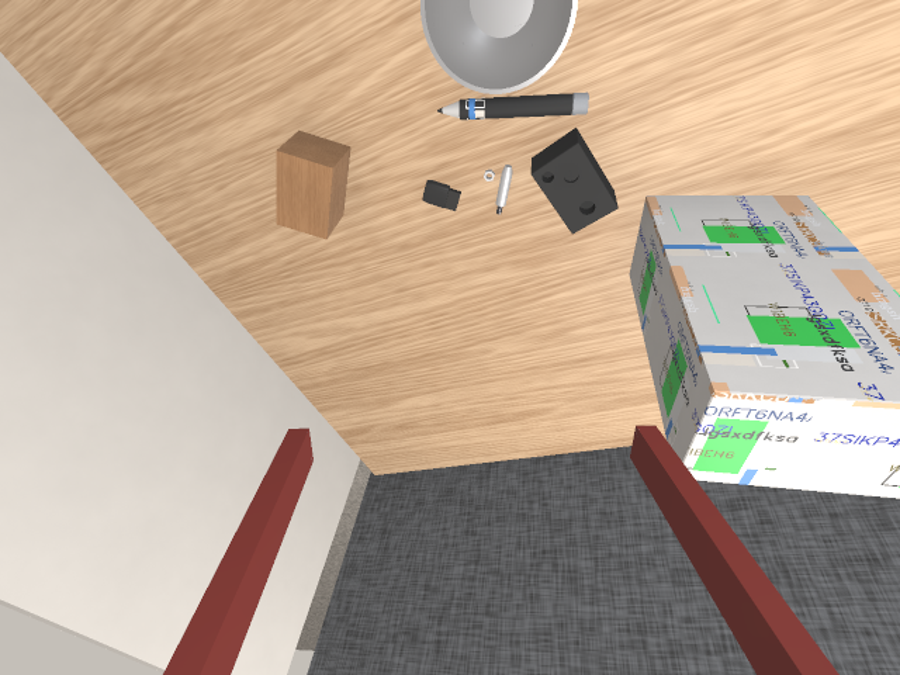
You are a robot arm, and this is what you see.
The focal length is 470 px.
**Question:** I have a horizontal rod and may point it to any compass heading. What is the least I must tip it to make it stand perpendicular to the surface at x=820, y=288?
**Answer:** 0°

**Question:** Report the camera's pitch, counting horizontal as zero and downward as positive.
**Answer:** 47°

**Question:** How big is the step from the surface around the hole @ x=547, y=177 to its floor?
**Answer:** 0.012 m

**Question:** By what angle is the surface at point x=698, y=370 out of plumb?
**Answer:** 0°

